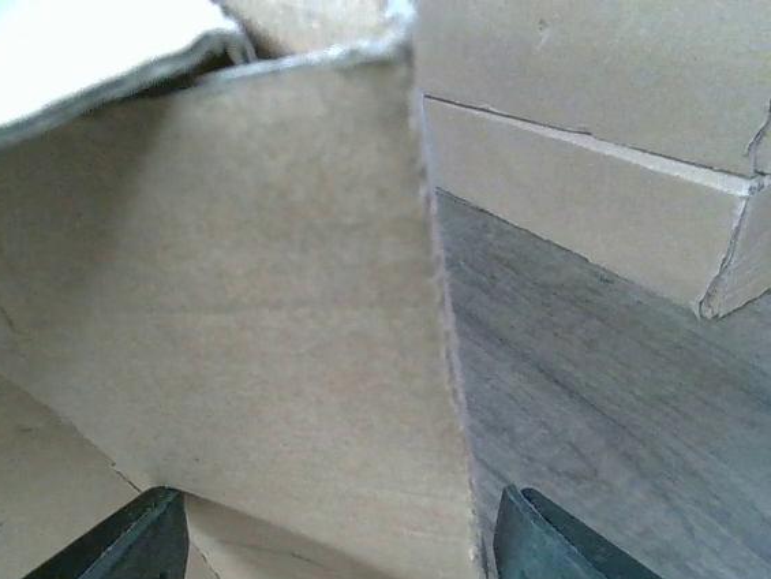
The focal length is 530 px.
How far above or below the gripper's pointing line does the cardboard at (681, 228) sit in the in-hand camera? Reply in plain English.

Move 1.8 cm up.

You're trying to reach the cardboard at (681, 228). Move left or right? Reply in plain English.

My answer: right.

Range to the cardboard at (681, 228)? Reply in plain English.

About 21.1 cm.

